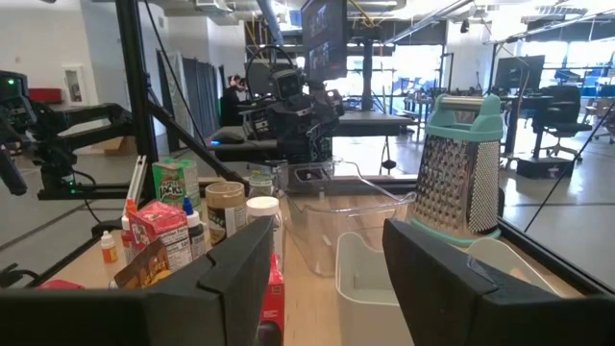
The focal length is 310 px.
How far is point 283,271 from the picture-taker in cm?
45.5

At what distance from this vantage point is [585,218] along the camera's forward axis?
2.705 m

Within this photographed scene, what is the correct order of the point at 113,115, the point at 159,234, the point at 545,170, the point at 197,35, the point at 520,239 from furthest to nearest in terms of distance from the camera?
the point at 197,35 > the point at 545,170 > the point at 113,115 > the point at 520,239 > the point at 159,234

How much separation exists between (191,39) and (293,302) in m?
5.363

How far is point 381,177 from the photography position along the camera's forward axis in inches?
34.97

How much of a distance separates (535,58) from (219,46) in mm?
4441

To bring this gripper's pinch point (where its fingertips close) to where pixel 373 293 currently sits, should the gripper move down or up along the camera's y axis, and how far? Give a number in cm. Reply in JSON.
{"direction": "down", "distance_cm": 13.6}

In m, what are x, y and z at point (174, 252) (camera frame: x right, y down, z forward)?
(-0.147, 0.087, 0.350)

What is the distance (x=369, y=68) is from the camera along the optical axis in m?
1.520

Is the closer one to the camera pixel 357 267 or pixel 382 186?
pixel 357 267

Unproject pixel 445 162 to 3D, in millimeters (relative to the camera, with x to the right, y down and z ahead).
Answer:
(242, -20, 537)

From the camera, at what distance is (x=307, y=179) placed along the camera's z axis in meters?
0.741

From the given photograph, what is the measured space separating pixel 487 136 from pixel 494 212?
13.6cm

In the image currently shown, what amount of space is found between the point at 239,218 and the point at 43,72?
19.514 ft

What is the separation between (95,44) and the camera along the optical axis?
4.780 meters

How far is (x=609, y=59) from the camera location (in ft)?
13.572

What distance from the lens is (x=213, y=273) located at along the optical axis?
6.5 centimetres

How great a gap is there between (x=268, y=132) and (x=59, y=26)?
5751 mm

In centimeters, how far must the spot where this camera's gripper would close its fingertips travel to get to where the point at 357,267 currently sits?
31.6

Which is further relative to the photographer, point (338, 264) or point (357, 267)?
point (357, 267)

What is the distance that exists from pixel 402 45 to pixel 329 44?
3.828m

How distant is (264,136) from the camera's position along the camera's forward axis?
0.590 m

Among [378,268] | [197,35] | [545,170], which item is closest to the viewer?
[378,268]

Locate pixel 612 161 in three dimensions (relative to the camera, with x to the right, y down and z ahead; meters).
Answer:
(4.263, -0.178, 4.293)

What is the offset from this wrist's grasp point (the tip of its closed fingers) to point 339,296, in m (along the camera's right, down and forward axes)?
(0.020, 0.089, 0.167)

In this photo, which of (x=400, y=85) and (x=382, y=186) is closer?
(x=382, y=186)

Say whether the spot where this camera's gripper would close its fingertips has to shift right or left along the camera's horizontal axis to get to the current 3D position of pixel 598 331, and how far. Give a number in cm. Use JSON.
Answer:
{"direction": "right", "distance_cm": 2.5}
